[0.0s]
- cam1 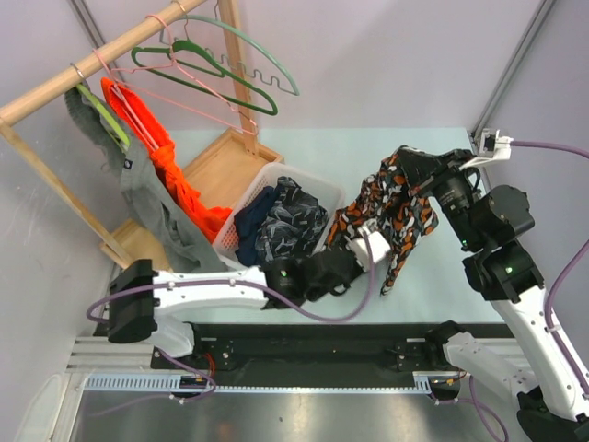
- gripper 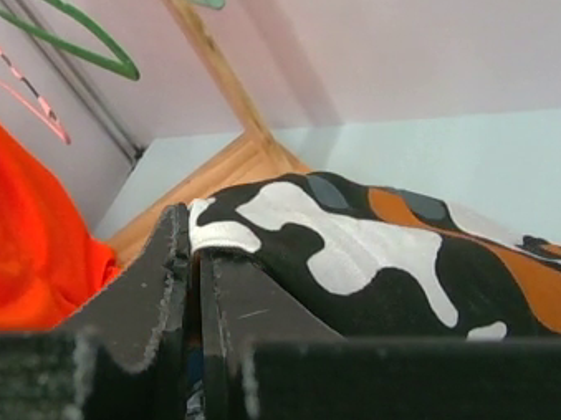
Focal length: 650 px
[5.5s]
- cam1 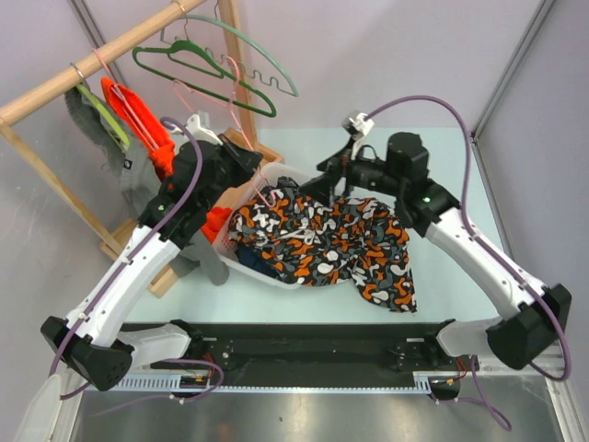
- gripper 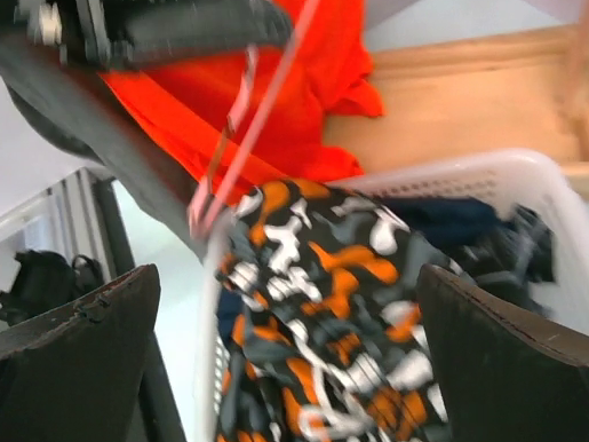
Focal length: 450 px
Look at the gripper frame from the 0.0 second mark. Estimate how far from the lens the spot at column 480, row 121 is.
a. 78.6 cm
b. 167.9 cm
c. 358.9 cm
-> a
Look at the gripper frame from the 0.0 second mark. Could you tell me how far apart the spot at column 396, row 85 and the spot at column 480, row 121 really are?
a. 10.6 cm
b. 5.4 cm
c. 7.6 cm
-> a
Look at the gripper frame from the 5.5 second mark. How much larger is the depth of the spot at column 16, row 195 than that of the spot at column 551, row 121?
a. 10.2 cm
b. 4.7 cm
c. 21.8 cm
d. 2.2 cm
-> c
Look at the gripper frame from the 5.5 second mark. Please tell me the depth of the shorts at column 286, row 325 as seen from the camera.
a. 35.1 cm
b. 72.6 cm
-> a
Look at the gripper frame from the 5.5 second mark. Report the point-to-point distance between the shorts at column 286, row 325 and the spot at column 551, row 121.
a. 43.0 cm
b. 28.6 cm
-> a
